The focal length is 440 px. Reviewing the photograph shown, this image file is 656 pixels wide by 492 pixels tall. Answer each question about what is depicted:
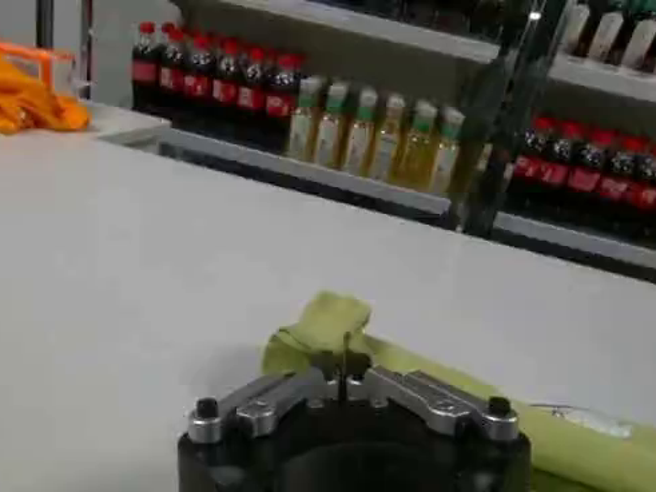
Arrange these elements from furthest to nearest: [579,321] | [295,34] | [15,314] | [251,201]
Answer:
[295,34], [251,201], [579,321], [15,314]

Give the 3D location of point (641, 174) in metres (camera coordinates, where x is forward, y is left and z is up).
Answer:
(1.066, -0.743, 0.169)

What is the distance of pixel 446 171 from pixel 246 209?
730mm

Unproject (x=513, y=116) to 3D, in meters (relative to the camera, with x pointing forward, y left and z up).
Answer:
(0.946, -0.391, 0.272)

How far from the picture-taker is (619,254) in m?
1.09

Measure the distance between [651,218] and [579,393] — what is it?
3.305 ft

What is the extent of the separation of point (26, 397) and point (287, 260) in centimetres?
23.7

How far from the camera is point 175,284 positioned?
31.4 centimetres

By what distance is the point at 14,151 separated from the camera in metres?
0.50

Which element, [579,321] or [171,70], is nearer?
[579,321]

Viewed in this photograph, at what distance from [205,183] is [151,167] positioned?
0.08 meters

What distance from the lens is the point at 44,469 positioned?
16.6cm

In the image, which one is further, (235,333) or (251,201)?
(251,201)

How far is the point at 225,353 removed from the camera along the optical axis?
258 millimetres

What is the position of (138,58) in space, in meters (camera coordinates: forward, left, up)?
(1.103, 0.482, 0.476)

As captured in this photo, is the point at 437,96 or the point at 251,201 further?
the point at 437,96

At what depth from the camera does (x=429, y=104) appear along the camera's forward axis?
1.15m

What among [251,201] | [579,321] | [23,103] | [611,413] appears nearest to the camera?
[611,413]

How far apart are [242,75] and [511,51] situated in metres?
0.62

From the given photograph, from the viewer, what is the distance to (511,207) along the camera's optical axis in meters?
1.11

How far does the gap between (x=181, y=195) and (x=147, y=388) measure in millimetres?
310

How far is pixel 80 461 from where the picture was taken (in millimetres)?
173

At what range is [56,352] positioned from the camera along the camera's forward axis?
0.736ft
